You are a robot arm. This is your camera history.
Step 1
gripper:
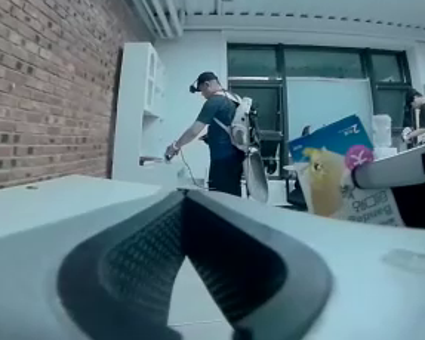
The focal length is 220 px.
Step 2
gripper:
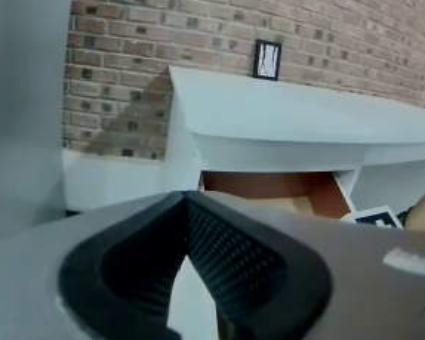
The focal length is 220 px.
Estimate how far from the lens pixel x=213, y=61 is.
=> 76 centimeters.
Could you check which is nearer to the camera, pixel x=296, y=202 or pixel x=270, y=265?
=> Pixel x=270, y=265.
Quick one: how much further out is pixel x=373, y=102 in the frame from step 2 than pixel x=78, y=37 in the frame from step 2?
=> 21 centimeters.
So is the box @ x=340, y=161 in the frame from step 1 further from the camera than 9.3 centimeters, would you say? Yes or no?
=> Yes.
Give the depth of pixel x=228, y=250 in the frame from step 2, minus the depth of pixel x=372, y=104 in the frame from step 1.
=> -348 centimeters.
